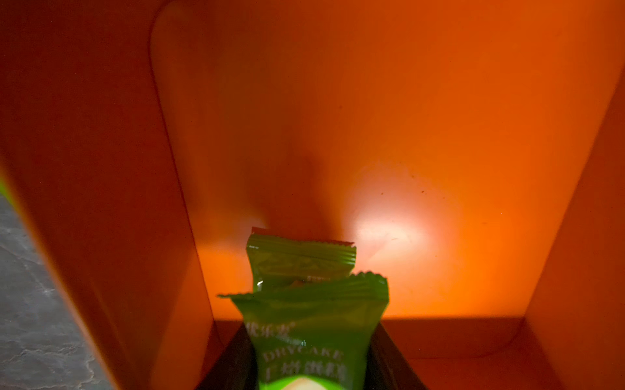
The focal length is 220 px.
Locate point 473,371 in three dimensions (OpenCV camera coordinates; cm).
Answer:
(10.0, 10.2, 13.4)

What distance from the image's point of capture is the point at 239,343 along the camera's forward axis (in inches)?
2.84

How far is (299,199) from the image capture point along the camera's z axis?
4.14 inches

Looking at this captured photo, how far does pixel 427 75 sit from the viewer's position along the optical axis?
8.7 centimetres

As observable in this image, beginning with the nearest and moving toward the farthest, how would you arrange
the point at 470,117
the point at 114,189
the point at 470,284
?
the point at 114,189 → the point at 470,117 → the point at 470,284

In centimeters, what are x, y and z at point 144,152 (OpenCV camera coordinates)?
(-6.1, -1.4, 8.1)

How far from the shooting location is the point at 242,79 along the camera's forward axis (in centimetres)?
8.8

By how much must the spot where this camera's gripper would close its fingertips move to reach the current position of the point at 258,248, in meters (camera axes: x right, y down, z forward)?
(-0.025, -0.026, 0.010)

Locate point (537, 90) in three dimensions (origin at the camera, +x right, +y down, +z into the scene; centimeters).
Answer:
(9.1, -3.8, 8.7)

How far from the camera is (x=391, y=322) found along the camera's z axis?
0.432 ft

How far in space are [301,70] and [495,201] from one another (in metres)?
0.105

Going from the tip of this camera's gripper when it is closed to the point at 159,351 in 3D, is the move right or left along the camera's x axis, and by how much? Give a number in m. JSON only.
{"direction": "left", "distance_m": 0.058}

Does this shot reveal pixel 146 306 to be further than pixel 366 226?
No

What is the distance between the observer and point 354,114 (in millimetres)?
92

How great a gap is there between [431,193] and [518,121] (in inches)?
1.69

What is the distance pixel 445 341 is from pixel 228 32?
190 millimetres

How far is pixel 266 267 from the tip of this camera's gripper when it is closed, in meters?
0.029

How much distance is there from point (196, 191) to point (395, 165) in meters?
0.093

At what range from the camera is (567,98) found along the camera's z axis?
0.088m

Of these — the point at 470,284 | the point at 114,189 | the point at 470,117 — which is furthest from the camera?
the point at 470,284

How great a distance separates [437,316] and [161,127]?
170 millimetres

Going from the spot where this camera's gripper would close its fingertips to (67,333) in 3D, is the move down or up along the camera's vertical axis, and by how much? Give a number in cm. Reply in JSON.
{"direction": "down", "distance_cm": 3.7}

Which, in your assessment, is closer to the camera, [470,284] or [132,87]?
[132,87]

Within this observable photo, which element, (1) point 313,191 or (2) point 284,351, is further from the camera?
(1) point 313,191

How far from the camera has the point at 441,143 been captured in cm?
9.5

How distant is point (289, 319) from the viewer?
70mm

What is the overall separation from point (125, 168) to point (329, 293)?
7.7 cm
